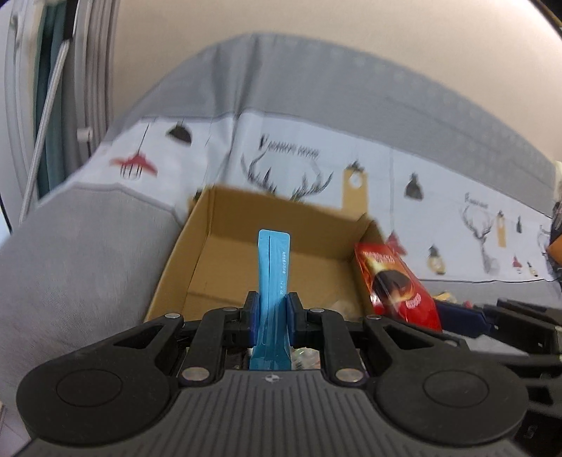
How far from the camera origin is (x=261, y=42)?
516 millimetres

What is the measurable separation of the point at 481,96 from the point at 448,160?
1.279ft

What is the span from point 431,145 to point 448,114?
0.138 m

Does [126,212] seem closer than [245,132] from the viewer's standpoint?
Yes

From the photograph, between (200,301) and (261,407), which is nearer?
(261,407)

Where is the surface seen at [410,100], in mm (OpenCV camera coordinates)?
(359, -361, 564)

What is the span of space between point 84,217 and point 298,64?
0.552m

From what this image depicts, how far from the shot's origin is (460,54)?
0.561 meters

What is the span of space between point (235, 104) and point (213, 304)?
0.412 metres

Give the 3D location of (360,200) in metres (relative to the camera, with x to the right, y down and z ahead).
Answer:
(0.181, -0.074, 0.536)

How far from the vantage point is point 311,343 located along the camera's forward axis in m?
0.103

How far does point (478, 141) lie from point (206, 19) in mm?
928

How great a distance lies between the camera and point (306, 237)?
439 mm

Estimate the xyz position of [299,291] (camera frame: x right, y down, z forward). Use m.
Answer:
(0.037, 0.086, 0.399)

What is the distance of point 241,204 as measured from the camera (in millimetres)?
406

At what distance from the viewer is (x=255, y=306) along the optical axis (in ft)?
0.428

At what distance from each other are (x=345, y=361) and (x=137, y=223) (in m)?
0.279

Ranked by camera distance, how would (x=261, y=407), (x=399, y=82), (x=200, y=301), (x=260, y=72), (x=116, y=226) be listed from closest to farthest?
(x=261, y=407) < (x=116, y=226) < (x=200, y=301) < (x=260, y=72) < (x=399, y=82)

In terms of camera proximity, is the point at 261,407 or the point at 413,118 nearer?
the point at 261,407

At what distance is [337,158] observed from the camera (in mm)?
534

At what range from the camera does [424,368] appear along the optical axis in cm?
5.4

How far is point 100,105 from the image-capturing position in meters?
0.651

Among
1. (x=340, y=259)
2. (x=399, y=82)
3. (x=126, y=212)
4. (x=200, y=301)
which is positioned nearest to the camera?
(x=126, y=212)
